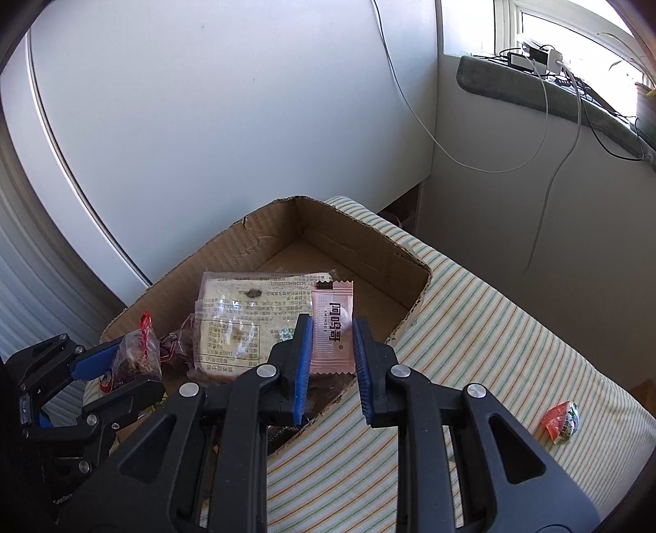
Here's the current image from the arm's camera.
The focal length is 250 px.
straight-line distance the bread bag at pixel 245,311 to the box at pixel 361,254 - 0.113 m
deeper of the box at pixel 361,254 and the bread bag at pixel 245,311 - the box
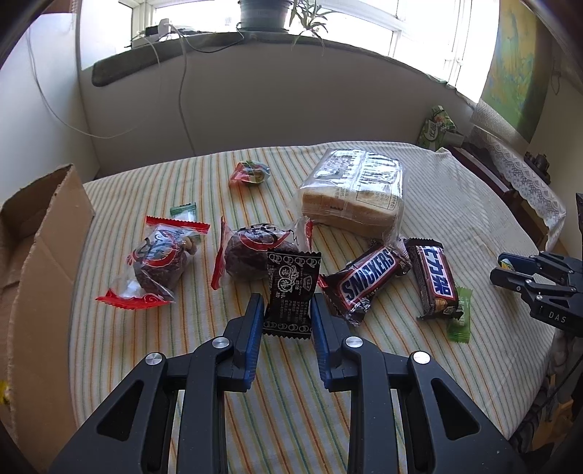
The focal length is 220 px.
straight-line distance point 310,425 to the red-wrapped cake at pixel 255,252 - 0.105 m
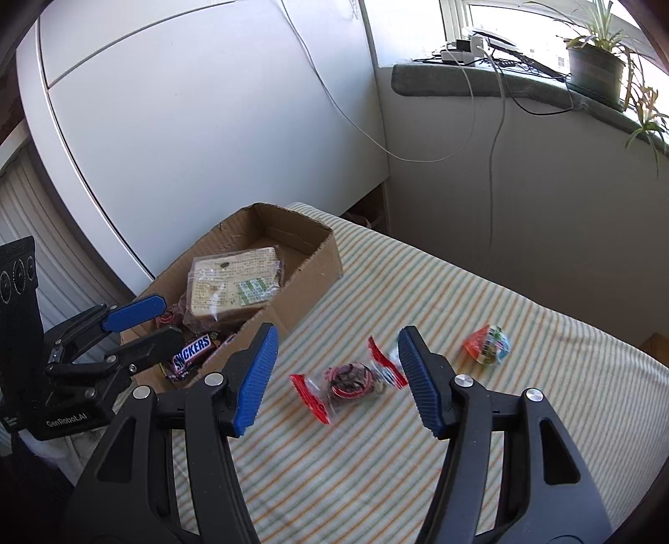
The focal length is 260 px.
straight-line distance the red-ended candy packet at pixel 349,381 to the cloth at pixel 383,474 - 0.087 m
